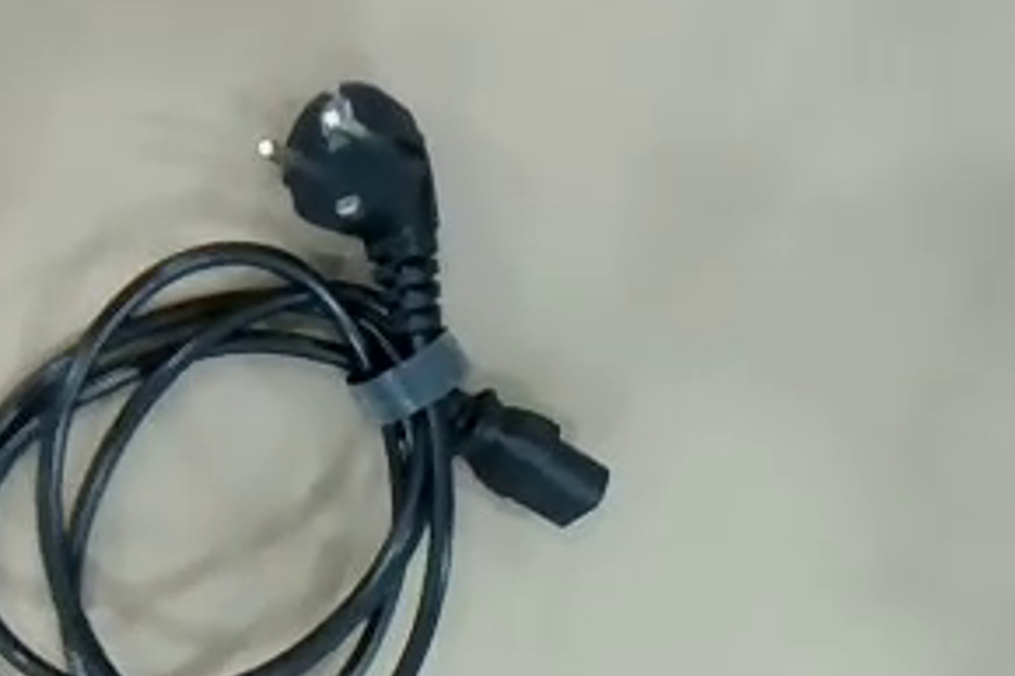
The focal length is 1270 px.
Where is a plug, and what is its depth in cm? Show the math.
Pixel: (516, 450)
Edge pixels: (463, 427), (601, 496)
Apparent span = √((601 - 463)² + (496 - 427)²) = 154 px
Physical span ≈ 4.2 cm
Depth = focal length · physical span / apparent span = 1270 · 4.2 / 154 = 34.6 cm
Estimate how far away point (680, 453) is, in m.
0.38
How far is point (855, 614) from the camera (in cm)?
41.4
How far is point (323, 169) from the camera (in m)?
0.29
